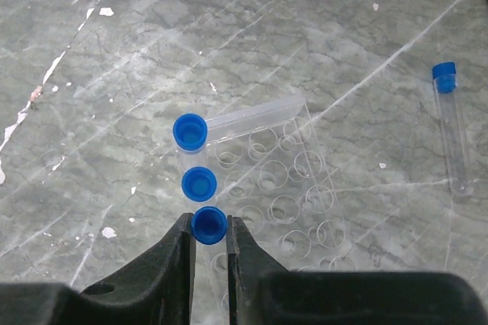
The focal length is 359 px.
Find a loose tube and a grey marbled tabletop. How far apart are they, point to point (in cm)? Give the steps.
Loose tube: pixel (455, 137), depth ≈ 22.4 cm
Grey marbled tabletop: pixel (36, 52), depth ≈ 22.6 cm
Gap across the image ≈ 27.1 cm
Depth gap = 22.6 − 22.4 = 0.2 cm
Straight-line distance = √(gap across the image² + depth gap²) = √(27.1² + 0.2²) = 27.1 cm
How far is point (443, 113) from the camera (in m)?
0.228
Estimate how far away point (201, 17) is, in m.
0.233
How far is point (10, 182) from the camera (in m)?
0.214
